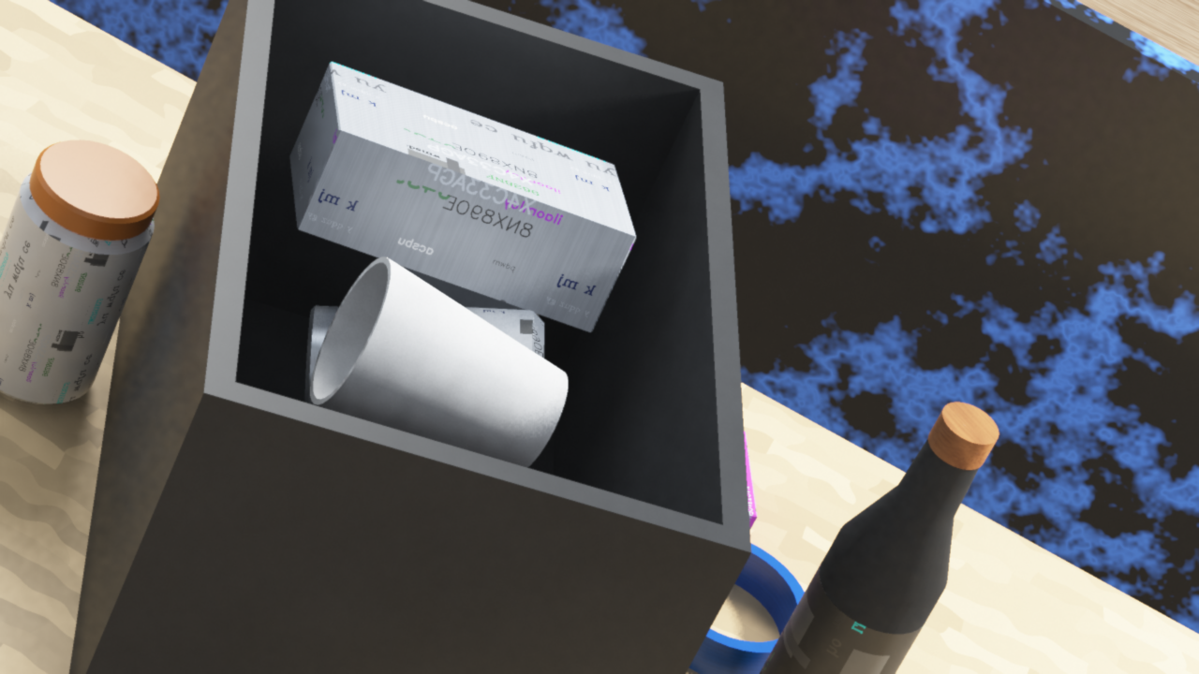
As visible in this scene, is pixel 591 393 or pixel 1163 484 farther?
pixel 1163 484

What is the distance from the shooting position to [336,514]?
176.7 centimetres

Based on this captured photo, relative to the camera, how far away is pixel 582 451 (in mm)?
2086

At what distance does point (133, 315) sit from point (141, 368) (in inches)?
3.95

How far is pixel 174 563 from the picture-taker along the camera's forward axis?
1.783 meters

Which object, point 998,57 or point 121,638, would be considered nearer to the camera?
point 121,638

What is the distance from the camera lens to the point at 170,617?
71.00 inches

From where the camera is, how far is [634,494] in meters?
1.956

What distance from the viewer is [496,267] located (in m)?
1.949

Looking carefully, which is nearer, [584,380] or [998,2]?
[584,380]

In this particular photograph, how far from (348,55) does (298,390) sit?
186 millimetres

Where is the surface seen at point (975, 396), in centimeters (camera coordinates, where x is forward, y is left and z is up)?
(245.9, -23.5, -3.7)

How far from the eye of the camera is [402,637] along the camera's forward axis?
181.3cm

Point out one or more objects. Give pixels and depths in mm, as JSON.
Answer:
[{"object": "jar", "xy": [69, 267], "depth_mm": 1961}, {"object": "cup", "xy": [435, 370], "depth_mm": 1846}]

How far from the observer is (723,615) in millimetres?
2102

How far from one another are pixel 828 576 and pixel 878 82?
504mm

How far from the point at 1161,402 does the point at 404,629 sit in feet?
2.472

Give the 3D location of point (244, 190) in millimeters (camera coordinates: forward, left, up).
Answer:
(1848, 167, 69)
